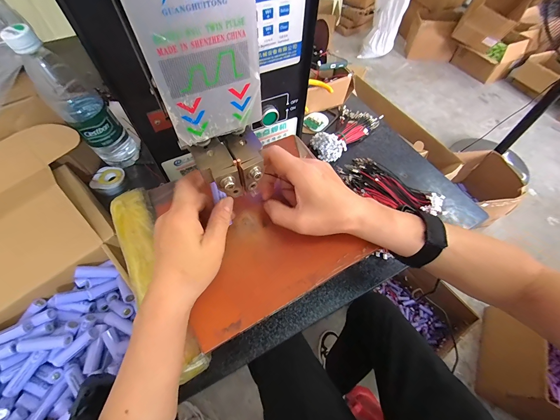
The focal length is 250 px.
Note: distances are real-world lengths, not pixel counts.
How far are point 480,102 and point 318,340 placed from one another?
2464mm

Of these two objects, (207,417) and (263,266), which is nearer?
(263,266)

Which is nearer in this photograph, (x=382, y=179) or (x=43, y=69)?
(x=43, y=69)

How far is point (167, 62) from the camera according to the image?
0.143 metres

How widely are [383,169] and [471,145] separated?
1788mm

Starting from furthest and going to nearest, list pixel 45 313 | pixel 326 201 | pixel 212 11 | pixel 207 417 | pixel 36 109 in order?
pixel 207 417, pixel 36 109, pixel 45 313, pixel 326 201, pixel 212 11

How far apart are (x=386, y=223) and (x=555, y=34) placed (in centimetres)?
145.7

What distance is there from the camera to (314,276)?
26.1 centimetres

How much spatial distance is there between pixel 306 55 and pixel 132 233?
11.81 inches

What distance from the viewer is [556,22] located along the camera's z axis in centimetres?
97.8

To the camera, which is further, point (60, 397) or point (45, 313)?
point (45, 313)

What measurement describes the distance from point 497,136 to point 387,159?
180.9cm

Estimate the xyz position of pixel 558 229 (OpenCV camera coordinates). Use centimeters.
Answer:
(153.1, 10.5, 139.2)

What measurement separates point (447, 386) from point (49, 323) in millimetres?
621

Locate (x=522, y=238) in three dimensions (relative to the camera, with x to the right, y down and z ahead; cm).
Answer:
(133.1, 15.7, 139.4)

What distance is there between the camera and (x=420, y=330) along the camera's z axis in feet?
3.101

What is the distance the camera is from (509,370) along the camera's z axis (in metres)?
0.938

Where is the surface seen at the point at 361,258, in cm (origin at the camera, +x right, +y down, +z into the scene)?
(8.8, 5.2, 27.4)

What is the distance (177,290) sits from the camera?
0.203m

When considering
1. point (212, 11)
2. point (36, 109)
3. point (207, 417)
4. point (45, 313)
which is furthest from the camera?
point (207, 417)

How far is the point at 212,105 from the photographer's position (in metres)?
0.176

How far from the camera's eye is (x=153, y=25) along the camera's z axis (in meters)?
0.128

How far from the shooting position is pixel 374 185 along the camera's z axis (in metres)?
0.466
